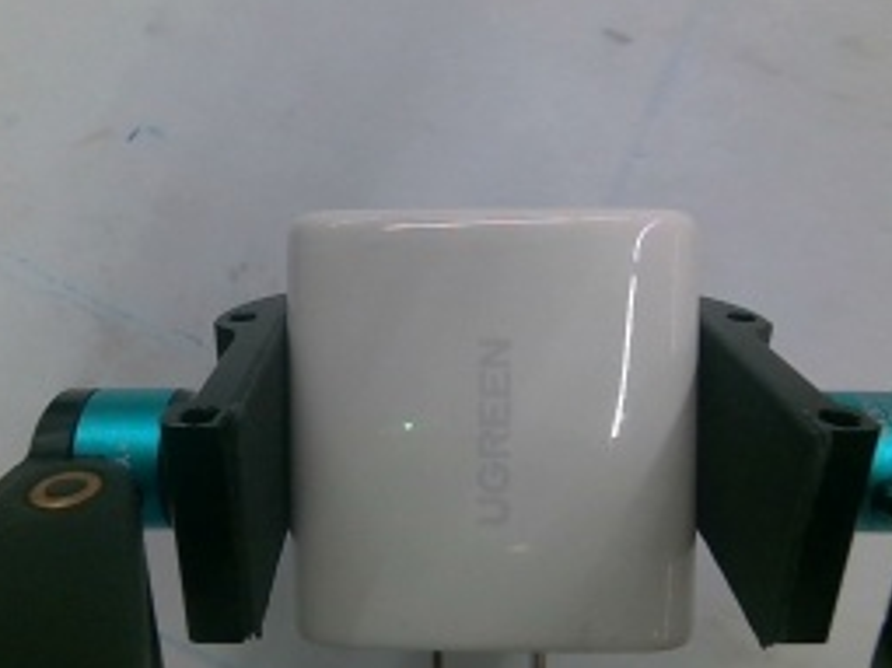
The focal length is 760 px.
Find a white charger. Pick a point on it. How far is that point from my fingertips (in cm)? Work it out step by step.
Where the fingertips would meet: at (481, 396), depth ≈ 11.4 cm
White charger: at (494, 327), depth ≈ 8.6 cm
Ahead = object depth - fingertip depth = 8.6 - 11.4 = -2.8 cm
Right of the fingertips ≈ -0.1 cm
Down from the fingertips ≈ -1.0 cm
Total distance = sqrt(ahead^2 + right^2 + down^2) = sqrt((-2.8)^2 + (-0.1)^2 + (-1.0)^2) = 3.0 cm
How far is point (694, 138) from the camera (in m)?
0.146
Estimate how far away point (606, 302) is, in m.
0.086
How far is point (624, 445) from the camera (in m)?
0.087
